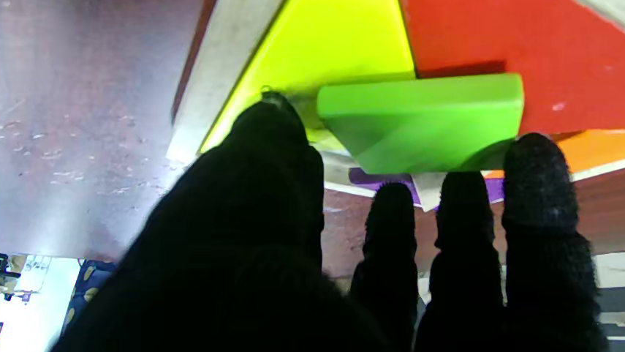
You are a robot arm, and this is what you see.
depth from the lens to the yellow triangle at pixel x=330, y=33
about 0.087 m
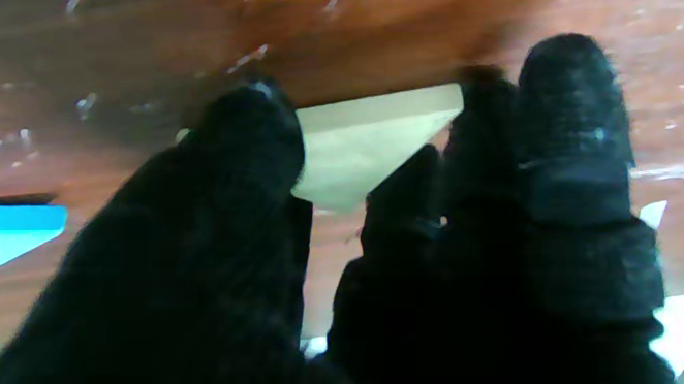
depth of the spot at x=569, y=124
about 0.090 m
